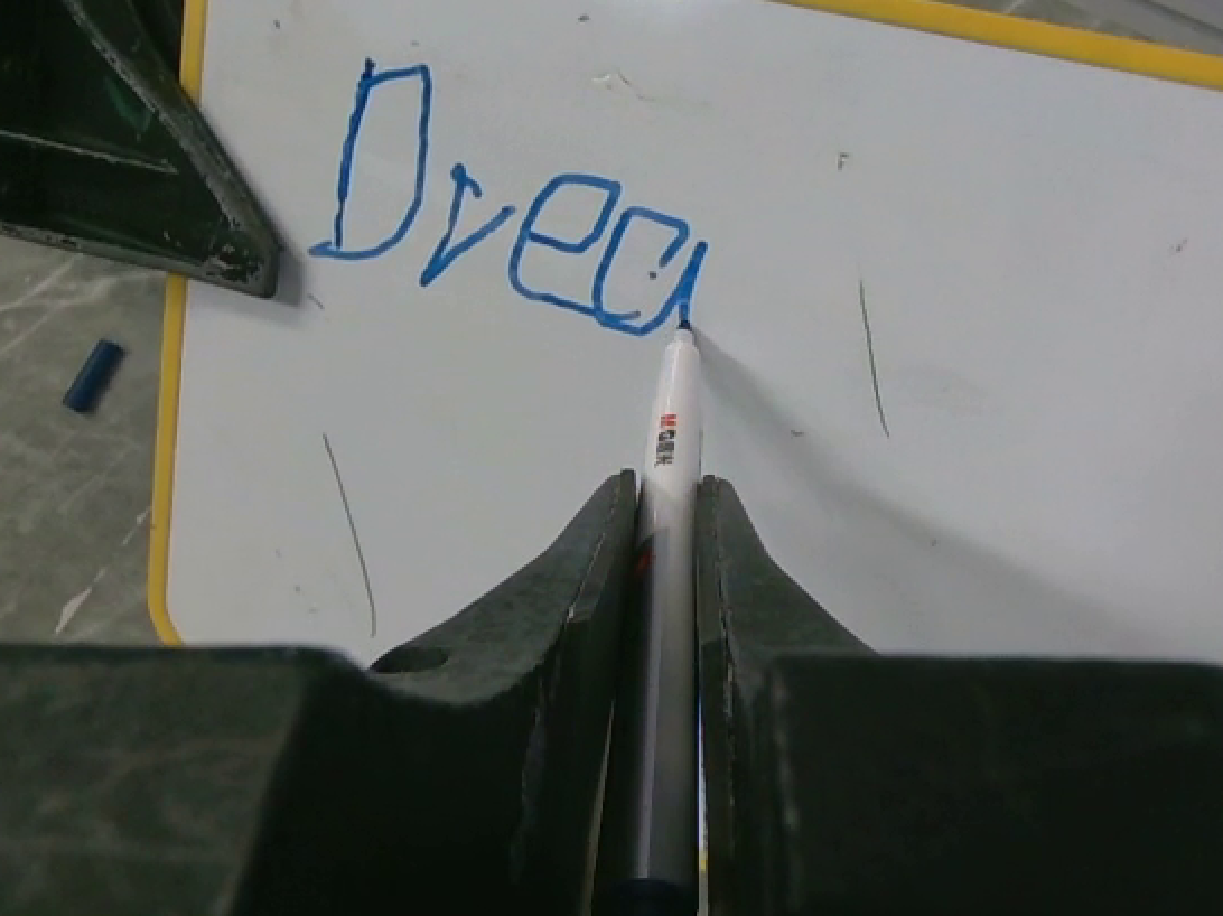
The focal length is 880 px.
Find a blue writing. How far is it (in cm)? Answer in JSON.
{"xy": [372, 79], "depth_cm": 18.8}
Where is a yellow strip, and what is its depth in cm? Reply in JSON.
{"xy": [1074, 45], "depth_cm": 15.1}
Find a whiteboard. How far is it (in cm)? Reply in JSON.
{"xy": [1049, 321], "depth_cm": 16.1}
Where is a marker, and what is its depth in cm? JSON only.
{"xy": [646, 874], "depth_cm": 7.6}
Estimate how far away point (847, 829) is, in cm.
3.0
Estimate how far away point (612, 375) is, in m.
0.185
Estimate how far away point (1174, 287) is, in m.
0.154
